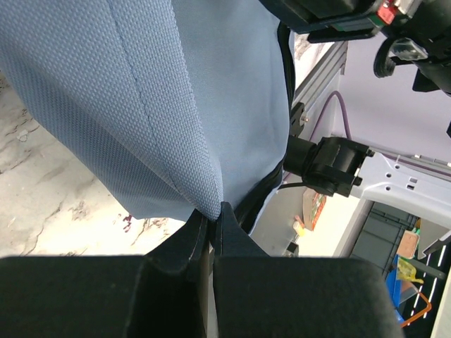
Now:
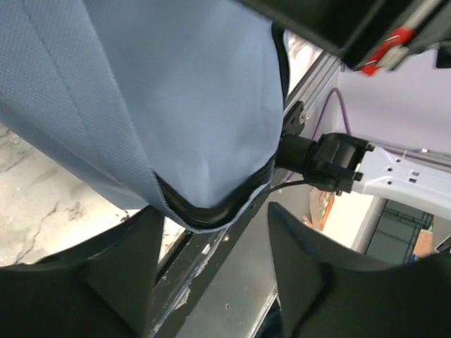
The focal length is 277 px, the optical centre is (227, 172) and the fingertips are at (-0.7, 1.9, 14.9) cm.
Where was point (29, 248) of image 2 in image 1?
[31, 248]
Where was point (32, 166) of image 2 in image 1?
[38, 165]
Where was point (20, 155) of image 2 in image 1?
[26, 153]
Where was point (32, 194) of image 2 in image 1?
[37, 194]
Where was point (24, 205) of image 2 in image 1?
[28, 205]
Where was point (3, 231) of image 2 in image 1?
[6, 231]
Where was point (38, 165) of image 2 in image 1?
[44, 163]
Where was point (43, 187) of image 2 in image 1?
[48, 186]
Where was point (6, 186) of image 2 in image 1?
[11, 185]
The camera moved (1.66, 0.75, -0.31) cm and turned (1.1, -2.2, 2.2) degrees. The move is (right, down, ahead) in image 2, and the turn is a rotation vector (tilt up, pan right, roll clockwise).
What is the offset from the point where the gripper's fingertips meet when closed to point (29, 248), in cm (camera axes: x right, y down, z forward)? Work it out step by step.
In image 1: (31, 248)
Lens distortion: small
Corrected for the turn = (31, 248) rotated by (-1.1, 2.2, -2.2) degrees = (49, 259)
Shift in x = 49 - 29 = 20 px
Pixels from centre = 49 - 227 = -178 px
Depth = (focal length · move right - pixels from centre · move ahead) / shift = (277 · 1.66 - (-178) · (-0.31)) / 20 = (459.82 - 55.18) / 20 = 404.64 / 20 = 20.2 cm
Right of the camera ≈ -14.7 cm
Down from the camera ≈ 5.6 cm
Offset = (right, down, depth) - fingertips = (-14.7, 5.6, 20.2) - (-0.7, 1.9, 14.9) = (-14.0, 3.7, 5.3) cm
Between the fingers? no
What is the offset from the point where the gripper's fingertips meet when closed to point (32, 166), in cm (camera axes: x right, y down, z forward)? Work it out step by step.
In image 1: (38, 165)
Lens distortion: small
Corrected for the turn = (38, 165) rotated by (-1.1, 2.2, -2.2) degrees = (53, 177)
Shift in x = 53 - 32 = 21 px
Pixels from centre = 53 - 227 = -174 px
Depth = (focal length · move right - pixels from centre · move ahead) / shift = (277 · 1.66 - (-174) · (-0.31)) / 21 = (459.82 - 53.94) / 21 = 405.88 / 21 = 19.3 cm
Right of the camera ≈ -13.8 cm
Down from the camera ≈ -0.4 cm
Offset = (right, down, depth) - fingertips = (-13.8, -0.4, 19.3) - (-0.7, 1.9, 14.9) = (-13.1, -2.3, 4.4) cm
Between the fingers? no
